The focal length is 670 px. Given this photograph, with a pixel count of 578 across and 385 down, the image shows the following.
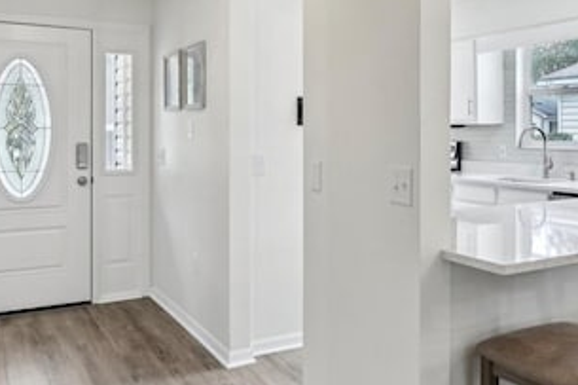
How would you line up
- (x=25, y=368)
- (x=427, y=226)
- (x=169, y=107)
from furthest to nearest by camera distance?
(x=169, y=107) → (x=25, y=368) → (x=427, y=226)

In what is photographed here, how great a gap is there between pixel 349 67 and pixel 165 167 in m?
2.67

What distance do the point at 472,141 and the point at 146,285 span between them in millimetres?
2956

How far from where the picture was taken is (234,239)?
3761mm

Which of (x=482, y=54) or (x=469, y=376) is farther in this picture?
(x=482, y=54)

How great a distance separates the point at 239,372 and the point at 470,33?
11.2ft

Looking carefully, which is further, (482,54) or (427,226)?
(482,54)

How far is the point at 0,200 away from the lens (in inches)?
198

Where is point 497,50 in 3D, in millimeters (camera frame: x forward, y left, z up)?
(5164, -1696, 1157)

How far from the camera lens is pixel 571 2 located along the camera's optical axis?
4.40 m

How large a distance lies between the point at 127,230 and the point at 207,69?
1794 millimetres

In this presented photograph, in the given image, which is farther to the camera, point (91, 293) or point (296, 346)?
point (91, 293)

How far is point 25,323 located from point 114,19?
2199mm

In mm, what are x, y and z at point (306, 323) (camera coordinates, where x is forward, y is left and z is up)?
(2929, -86, -549)

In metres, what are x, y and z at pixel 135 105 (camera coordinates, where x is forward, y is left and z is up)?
(5.29, 1.14, 0.68)

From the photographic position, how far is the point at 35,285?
5.14m

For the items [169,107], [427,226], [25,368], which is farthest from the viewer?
[169,107]

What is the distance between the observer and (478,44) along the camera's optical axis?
534 centimetres

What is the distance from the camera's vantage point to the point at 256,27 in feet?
12.2

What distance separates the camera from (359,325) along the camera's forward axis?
2.49 m

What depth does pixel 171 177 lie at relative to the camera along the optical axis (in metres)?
4.80

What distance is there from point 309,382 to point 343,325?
1.41 ft

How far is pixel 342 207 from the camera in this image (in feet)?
8.52
